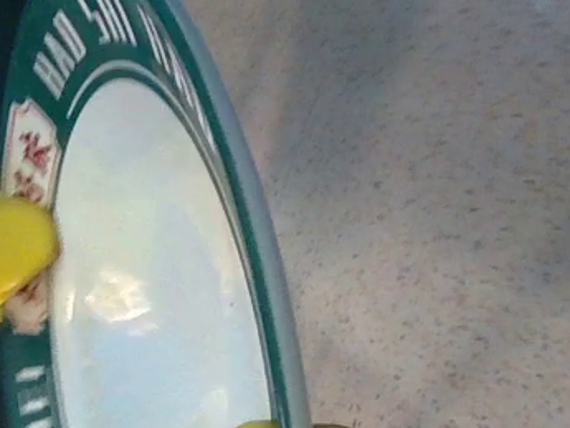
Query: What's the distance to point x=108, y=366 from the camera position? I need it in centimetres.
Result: 18.0 cm
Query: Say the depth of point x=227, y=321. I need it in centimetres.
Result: 13.0 cm
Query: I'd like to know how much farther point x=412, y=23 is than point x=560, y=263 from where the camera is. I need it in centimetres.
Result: 7.2 cm
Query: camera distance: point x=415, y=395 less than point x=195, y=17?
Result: Yep
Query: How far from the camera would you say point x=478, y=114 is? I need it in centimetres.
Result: 26.0 cm
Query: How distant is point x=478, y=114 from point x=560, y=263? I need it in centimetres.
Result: 7.0 cm
